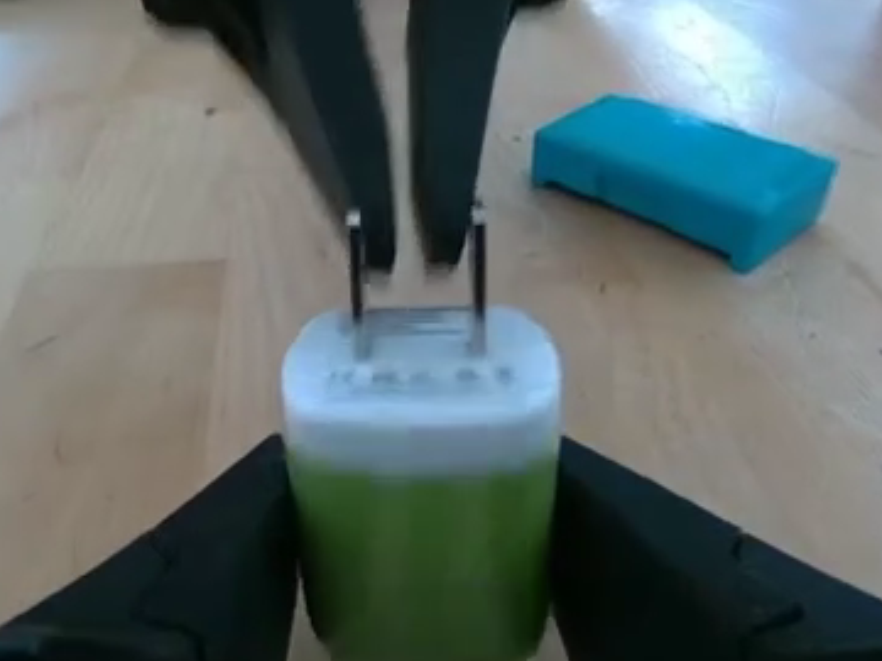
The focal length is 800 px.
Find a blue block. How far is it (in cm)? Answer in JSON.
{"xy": [709, 179], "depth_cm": 17.9}
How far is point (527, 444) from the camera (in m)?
0.078
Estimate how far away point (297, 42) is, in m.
0.091
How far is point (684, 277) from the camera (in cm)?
17.6
